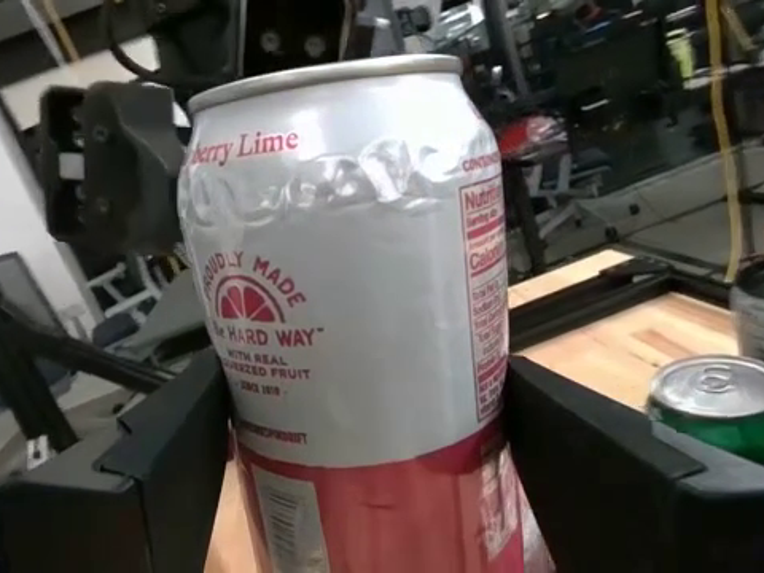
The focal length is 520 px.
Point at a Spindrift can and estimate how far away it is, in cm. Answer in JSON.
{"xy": [343, 199], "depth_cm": 7.0}
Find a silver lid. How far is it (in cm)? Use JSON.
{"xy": [710, 387], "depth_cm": 24.8}
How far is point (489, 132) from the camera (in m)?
0.084
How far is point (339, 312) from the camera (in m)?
0.075
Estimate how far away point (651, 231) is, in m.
2.970
